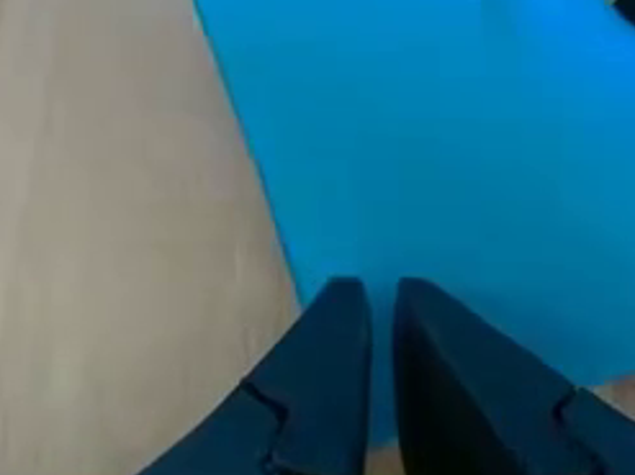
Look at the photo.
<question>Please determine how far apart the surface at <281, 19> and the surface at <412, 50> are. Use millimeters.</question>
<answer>19mm</answer>
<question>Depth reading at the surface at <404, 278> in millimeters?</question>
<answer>106mm</answer>
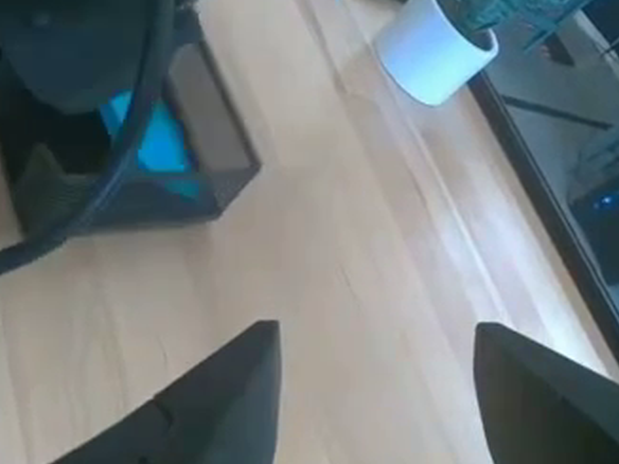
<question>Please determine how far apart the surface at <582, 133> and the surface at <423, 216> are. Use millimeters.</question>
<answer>3609mm</answer>
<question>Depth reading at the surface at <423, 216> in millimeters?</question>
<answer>490mm</answer>
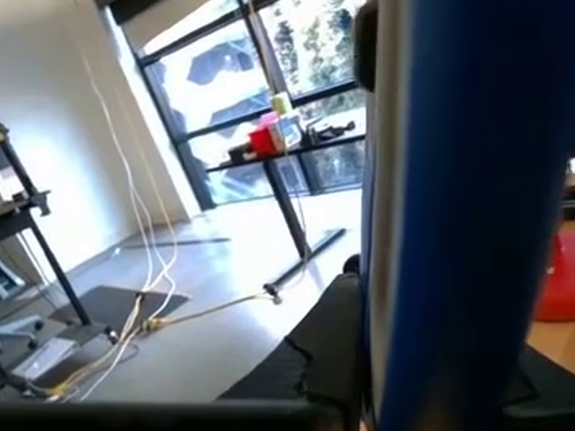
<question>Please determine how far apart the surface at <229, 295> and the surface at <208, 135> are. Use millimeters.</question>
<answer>2244mm</answer>
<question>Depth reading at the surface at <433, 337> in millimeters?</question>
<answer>55mm</answer>
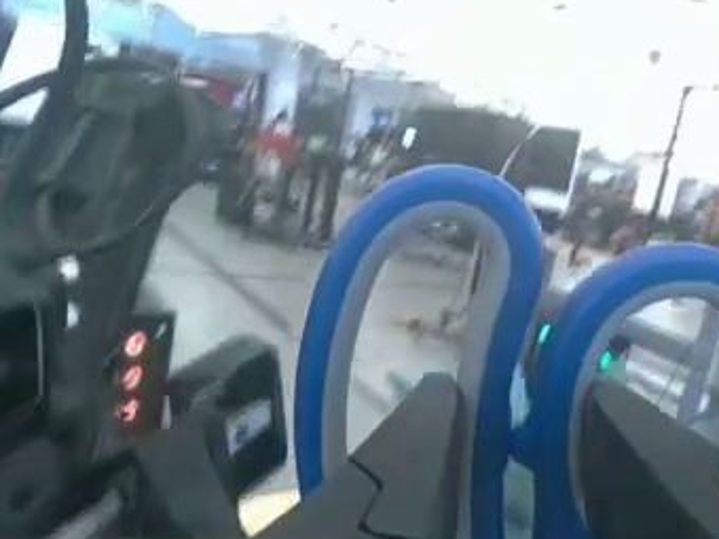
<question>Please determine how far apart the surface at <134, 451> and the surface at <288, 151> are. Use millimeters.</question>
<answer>4897mm</answer>
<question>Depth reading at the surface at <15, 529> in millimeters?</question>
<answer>191mm</answer>
